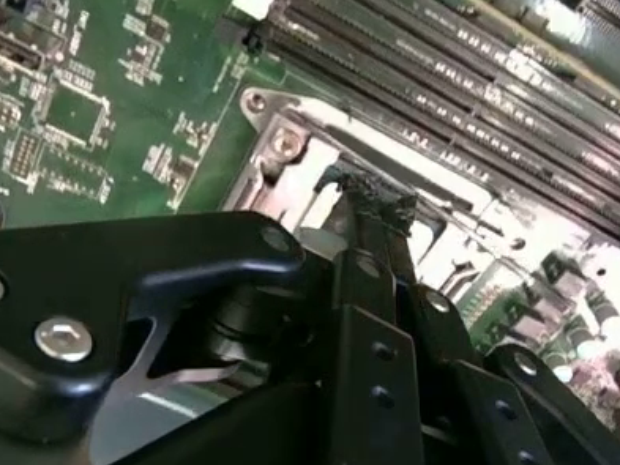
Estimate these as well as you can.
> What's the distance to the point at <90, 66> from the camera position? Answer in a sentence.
The picture puts the point at <90, 66> at a depth of 17.8 centimeters.
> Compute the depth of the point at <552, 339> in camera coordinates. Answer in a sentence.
From the lens, the point at <552, 339> is about 22.2 centimeters away.
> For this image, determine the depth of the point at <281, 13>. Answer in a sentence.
Relative to the camera, the point at <281, 13> sits at a depth of 16.2 centimeters.
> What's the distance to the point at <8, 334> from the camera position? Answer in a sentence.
In this image, the depth of the point at <8, 334> is roughly 6.9 centimeters.
